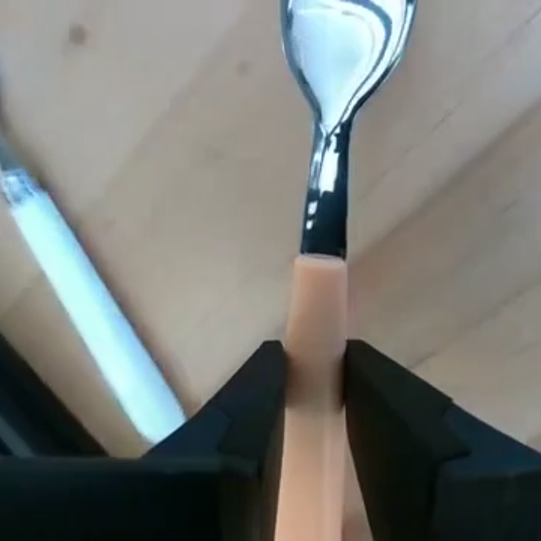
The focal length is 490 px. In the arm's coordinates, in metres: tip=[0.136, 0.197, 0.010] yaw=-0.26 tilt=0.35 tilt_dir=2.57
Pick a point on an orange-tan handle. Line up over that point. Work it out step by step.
Orange-tan handle: pixel (316, 325)
Going straight down, the gripper lands at: (310, 360)
Offset right in the picture ~ 0.003 m
Offset up in the picture ~ 0.012 m
Picture right, in the arm's axes = (cos(yaw), sin(yaw)) = (cos(-0.26), sin(-0.26)) = (0.966, -0.257)
Picture up, in the arm's axes = (-sin(yaw), cos(yaw)) = (0.257, 0.966)
Move = offset right * picture right + offset up * picture up = 0.003 * (0.966, -0.257) + 0.012 * (0.257, 0.966) = (0.006, 0.011) m
Goal = tip + move = (0.136, 0.197) + (0.006, 0.011) = (0.142, 0.208) m
Distance to move = sqrt(0.006**2 + 0.011**2) = 0.013 m
Already lined up (within 0.02 m)? 0.013 < 0.02, so yes
